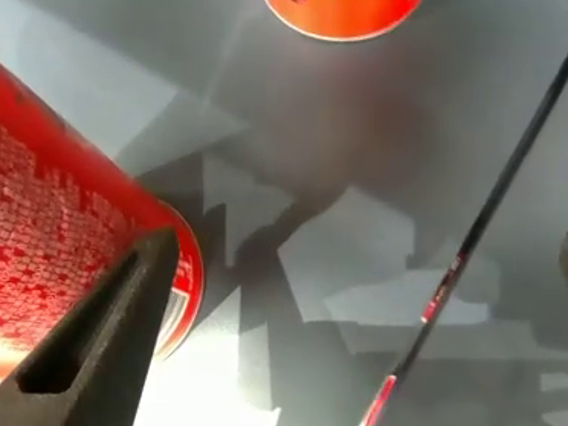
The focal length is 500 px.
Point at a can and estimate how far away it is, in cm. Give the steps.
Position in the image: (333, 12)
Edges: (274, 12), (409, 12)
Size in pixels = 409 - 274 = 135 px
Real size ≈ 5.9 cm
Distance from the camera = focal length * real size / size in pixels = 500 * 5.9 / 135 = 21.9 cm
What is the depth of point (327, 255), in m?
0.196
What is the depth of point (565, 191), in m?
0.202
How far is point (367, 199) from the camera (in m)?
0.202
